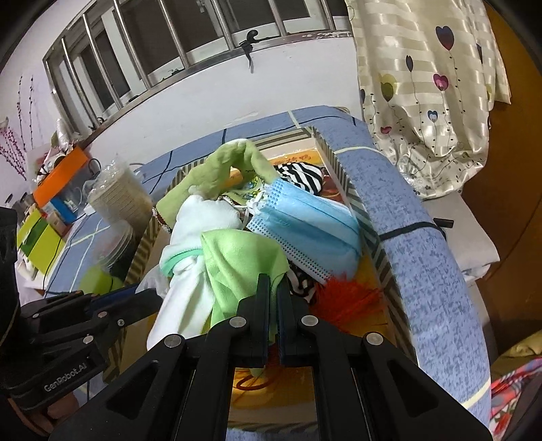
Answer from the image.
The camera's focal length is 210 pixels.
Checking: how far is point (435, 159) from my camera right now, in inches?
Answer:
17.4
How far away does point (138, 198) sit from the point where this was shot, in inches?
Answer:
8.8
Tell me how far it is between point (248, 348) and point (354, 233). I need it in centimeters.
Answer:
11.0
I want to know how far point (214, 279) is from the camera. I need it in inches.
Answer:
4.4
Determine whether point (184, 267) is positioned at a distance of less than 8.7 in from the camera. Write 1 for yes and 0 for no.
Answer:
1
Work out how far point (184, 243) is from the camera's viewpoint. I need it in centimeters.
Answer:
13.0
